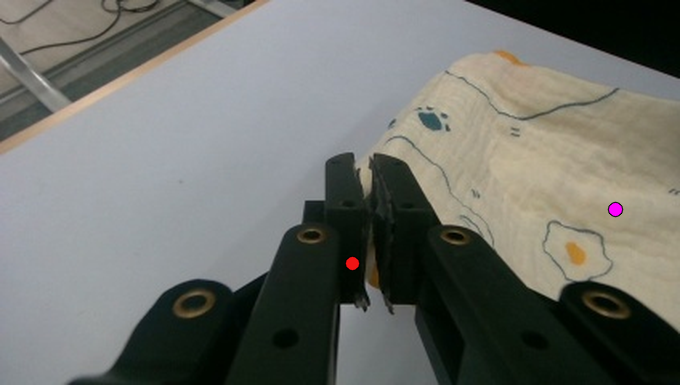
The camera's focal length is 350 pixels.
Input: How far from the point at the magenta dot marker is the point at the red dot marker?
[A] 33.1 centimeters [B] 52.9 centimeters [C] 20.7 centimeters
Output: C
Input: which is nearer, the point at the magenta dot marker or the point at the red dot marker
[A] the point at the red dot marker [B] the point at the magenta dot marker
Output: A
